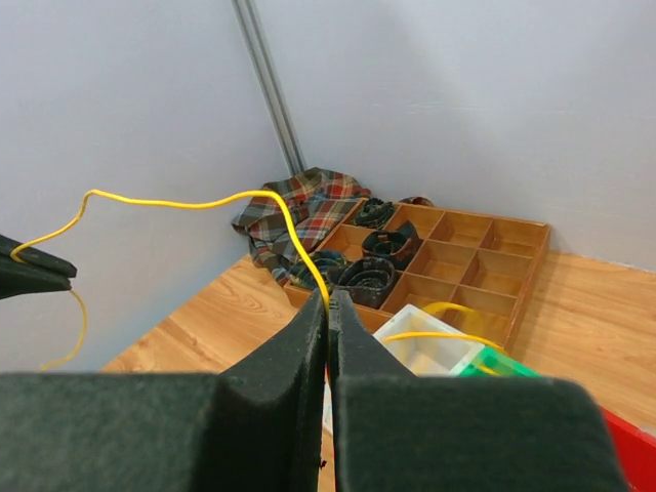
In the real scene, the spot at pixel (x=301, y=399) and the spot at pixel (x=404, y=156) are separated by 0.777 metres, point to point.
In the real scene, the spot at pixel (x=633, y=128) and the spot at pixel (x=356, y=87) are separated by 0.443 metres, point to point.
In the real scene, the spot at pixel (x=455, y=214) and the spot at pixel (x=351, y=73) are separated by 0.310 metres, point to point.
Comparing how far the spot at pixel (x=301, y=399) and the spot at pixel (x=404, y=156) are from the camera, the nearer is the spot at pixel (x=301, y=399).
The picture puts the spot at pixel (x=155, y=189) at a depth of 0.811 metres.
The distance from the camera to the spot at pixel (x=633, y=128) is 0.522 metres.
